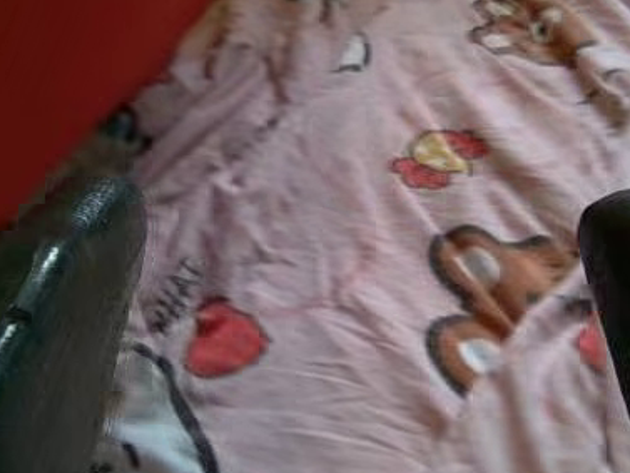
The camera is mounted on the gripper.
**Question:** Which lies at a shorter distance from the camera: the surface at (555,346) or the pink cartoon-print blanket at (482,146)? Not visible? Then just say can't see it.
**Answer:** The surface at (555,346)

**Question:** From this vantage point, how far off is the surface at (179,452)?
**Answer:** ~42.8 centimetres

